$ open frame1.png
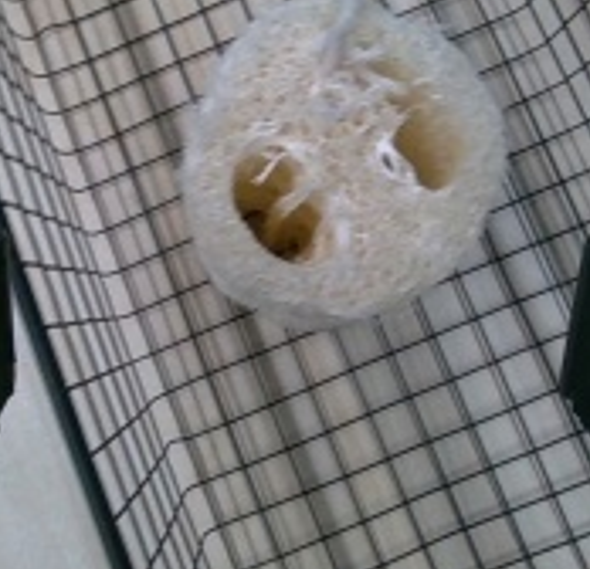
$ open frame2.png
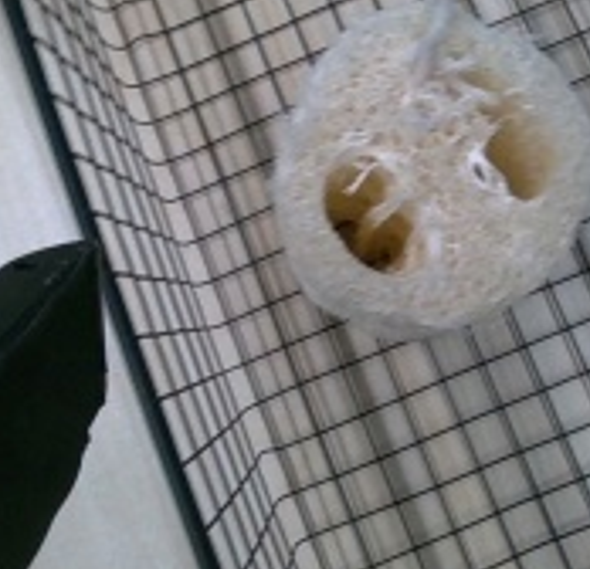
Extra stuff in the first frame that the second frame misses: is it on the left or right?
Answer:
right
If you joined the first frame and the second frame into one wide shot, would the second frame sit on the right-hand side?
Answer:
no
